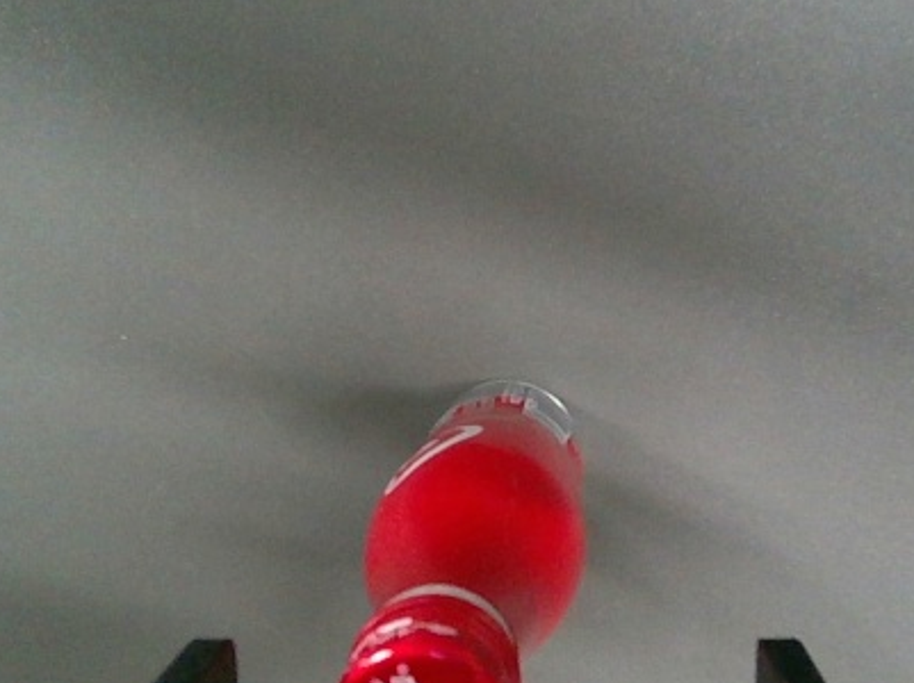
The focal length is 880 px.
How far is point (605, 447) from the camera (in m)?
0.310
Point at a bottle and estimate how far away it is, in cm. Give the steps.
Pixel: (477, 545)
Edges: (365, 570), (566, 610)
Span in the image = sqrt((566 - 365)^2 + (610 - 570)^2) = 205 px
Actual span: about 4.3 cm
Depth = focal length * actual span / span in the image = 880 * 4.3 / 205 = 18.5 cm
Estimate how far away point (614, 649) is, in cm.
31.8
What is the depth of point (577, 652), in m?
0.318
